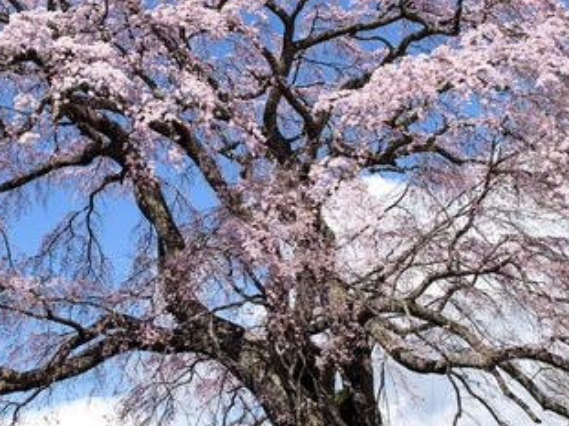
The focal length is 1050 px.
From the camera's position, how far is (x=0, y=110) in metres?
13.7

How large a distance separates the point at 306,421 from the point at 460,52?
5081 millimetres

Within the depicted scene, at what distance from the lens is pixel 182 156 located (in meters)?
13.6

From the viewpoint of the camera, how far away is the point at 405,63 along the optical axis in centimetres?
1326

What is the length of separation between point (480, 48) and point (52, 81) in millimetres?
5421

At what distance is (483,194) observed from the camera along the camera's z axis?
42.0 ft

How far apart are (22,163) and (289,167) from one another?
4256 millimetres

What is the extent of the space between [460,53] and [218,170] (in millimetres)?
3791

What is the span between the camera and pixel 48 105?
12.7m

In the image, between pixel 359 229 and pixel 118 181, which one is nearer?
pixel 359 229

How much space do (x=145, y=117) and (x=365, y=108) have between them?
2797 millimetres

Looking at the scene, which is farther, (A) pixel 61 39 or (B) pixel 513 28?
(B) pixel 513 28

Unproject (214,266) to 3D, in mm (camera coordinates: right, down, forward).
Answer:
(-900, 678, 13510)

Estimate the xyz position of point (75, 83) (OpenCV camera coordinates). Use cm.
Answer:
(-244, -152, 1211)

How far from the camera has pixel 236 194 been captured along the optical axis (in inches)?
550

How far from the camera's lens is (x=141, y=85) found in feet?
43.3

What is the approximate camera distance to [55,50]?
1239 centimetres

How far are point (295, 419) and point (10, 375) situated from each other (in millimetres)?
3846

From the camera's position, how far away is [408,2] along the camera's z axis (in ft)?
50.9

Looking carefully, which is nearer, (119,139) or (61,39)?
(61,39)

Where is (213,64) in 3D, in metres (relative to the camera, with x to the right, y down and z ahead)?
(-1.02, -2.12, 14.84)
